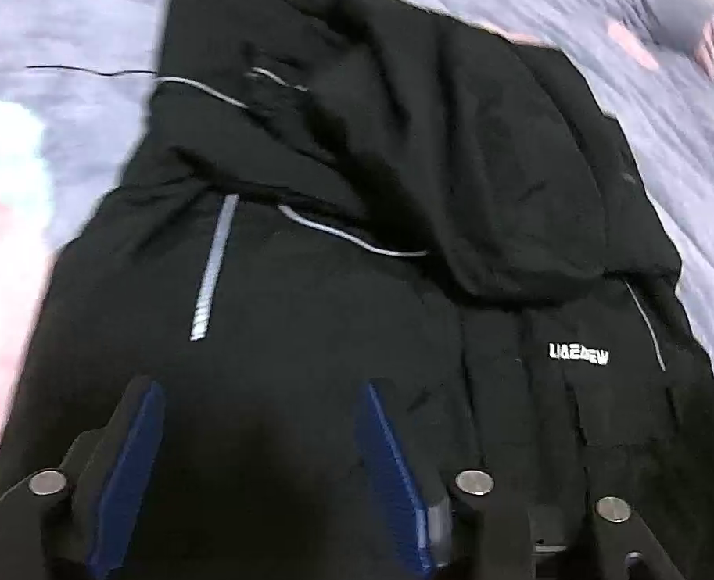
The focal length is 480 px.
| the point at (x=605, y=516) depth value | 7.7 cm. |
| proximity winner the point at (x=531, y=465) vs the point at (x=10, y=285) | The point at (x=10, y=285). |
| pixel of the black hooded jacket | (x=354, y=322) |
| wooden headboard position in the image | Not in this picture. |
